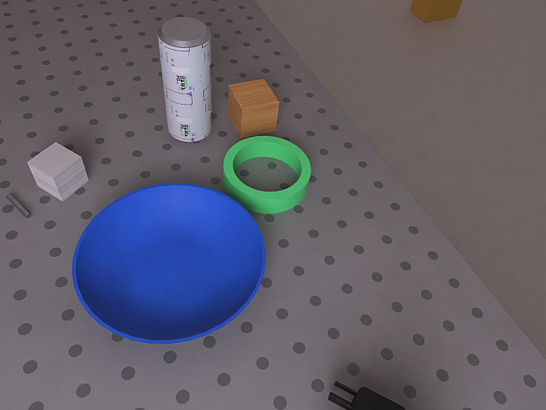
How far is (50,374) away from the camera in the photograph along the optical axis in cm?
37.1

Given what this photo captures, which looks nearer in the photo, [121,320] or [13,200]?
[121,320]

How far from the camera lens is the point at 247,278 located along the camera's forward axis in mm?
422

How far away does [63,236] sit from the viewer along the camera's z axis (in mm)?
455

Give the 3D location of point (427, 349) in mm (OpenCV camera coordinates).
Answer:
(138, 129, 415)

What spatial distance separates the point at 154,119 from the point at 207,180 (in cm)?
12.0

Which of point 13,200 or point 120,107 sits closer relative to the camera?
point 13,200

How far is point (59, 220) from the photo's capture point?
0.466 meters

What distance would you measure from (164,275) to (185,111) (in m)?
0.188

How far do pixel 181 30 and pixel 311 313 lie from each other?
0.998 feet

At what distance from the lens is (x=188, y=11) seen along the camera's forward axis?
74.5cm

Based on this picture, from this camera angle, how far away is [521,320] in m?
1.431

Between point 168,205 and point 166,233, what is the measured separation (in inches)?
1.11

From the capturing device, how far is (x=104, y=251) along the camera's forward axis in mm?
430

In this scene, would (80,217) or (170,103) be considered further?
(170,103)

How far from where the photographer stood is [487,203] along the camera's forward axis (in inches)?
68.32

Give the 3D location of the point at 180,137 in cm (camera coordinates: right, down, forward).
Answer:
(-10.9, -7.9, 54.5)
